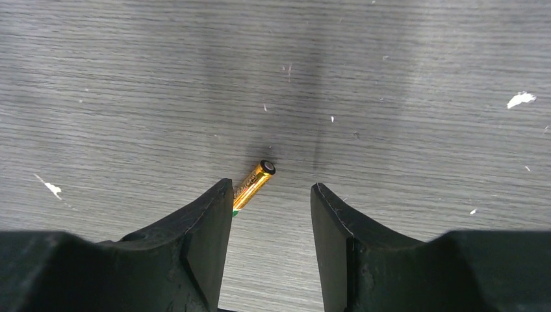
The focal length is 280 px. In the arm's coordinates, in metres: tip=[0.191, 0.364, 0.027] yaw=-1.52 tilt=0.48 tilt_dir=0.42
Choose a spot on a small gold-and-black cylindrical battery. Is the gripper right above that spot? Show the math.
Small gold-and-black cylindrical battery: pixel (262, 172)
Going straight down, the gripper lands at: (276, 175)
Gap right in the picture ≈ -0.006 m
Gap up in the picture ≈ 0.006 m
Picture right, in the arm's axes = (cos(yaw), sin(yaw)) = (cos(-1.52), sin(-1.52)) = (0.051, -0.999)
Picture up, in the arm's axes = (-sin(yaw), cos(yaw)) = (0.999, 0.051)
Move = gap right × picture right + gap up × picture up = -0.006 × (0.051, -0.999) + 0.006 × (0.999, 0.051) = (0.006, 0.006) m
New position = tip + move = (0.191, 0.364) + (0.006, 0.006) = (0.197, 0.370) m
Length of the move = √(0.006² + 0.006²) = 0.008 m
Lined up (within 0.02 m)? 0.008 < 0.02, so yes
